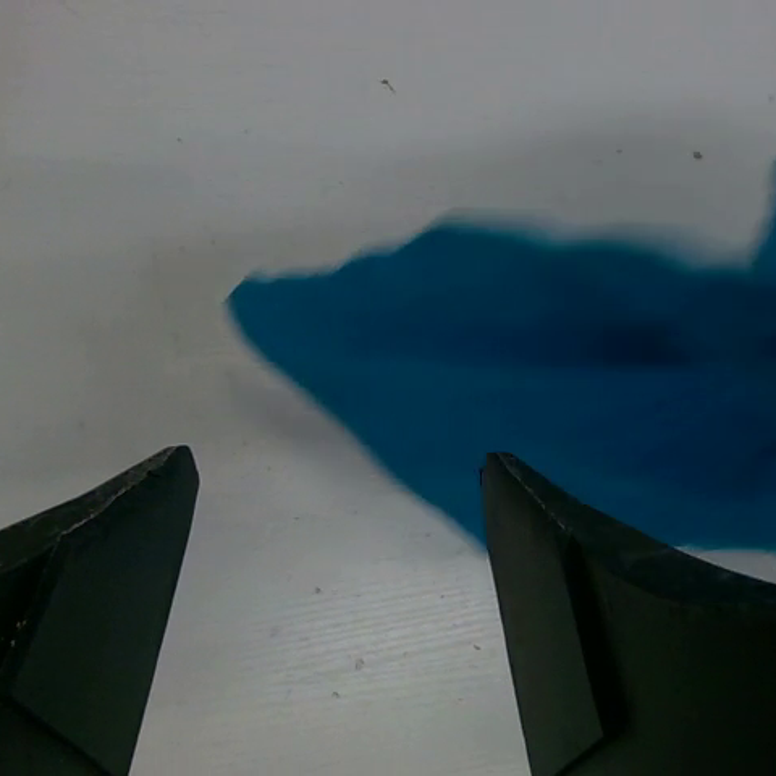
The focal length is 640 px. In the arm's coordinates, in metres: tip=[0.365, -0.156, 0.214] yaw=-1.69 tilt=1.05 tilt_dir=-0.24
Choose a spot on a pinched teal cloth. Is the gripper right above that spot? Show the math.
Pinched teal cloth: pixel (705, 404)
Where the gripper would land: (276, 481)
Error right in the picture ~ 0.246 m
Error up in the picture ~ 0.046 m
Picture right, in the arm's axes = (cos(yaw), sin(yaw)) = (cos(-1.69), sin(-1.69)) = (-0.119, -0.993)
Picture up, in the arm's axes = (-sin(yaw), cos(yaw)) = (0.993, -0.119)
Move = error right * picture right + error up * picture up = 0.246 * (-0.119, -0.993) + 0.046 * (0.993, -0.119) = (0.016, -0.250) m
Goal = tip + move = (0.365, -0.156) + (0.016, -0.250) = (0.381, -0.406) m
Length of the move = sqrt(0.016**2 + (-0.250)**2) = 0.251 m
Lined up (within 0.02 m)? 0.251 >= 0.02, so no
